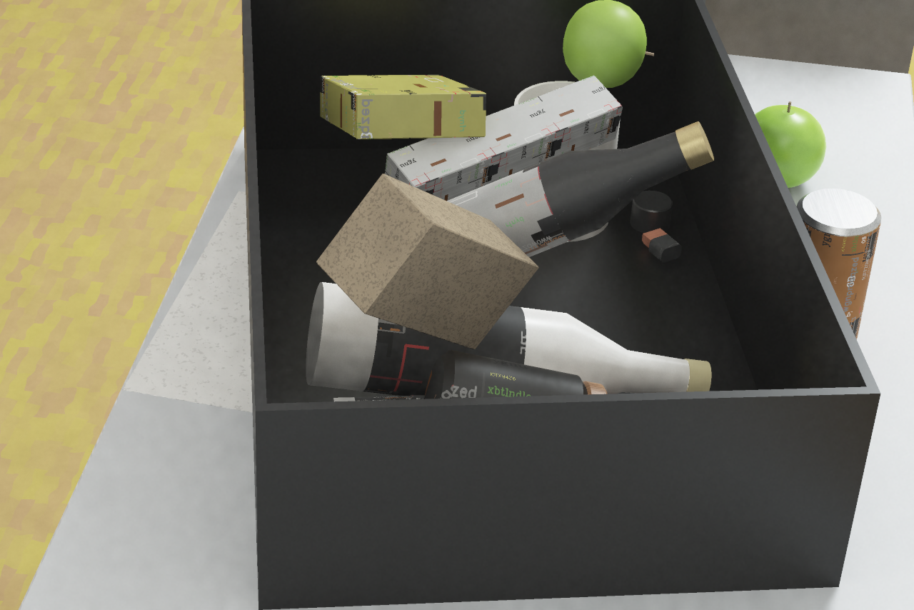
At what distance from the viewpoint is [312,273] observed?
5.360 feet

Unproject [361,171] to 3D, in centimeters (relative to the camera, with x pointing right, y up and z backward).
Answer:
(-8.6, 12.0, -176.9)

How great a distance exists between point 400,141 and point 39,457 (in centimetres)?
104.7

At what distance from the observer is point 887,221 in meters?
1.748

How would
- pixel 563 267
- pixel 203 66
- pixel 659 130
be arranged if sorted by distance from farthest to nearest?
pixel 203 66, pixel 659 130, pixel 563 267

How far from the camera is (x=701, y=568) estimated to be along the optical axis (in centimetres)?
133.4

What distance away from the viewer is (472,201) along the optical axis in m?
1.405

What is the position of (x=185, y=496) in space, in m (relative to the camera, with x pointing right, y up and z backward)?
(-0.195, -0.137, -1.404)

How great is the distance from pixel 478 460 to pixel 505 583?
0.368 feet

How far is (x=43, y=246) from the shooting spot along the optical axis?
10.026 feet

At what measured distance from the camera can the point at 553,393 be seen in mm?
1337

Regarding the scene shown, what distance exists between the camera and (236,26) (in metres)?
3.685

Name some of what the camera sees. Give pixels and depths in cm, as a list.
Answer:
- plug (662, 245): 166.8 cm

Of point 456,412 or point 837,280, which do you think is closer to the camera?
point 456,412

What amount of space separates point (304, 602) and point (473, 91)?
0.461 meters

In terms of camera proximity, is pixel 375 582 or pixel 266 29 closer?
pixel 375 582

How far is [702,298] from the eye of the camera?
1631 millimetres

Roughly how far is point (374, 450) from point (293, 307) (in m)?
0.370
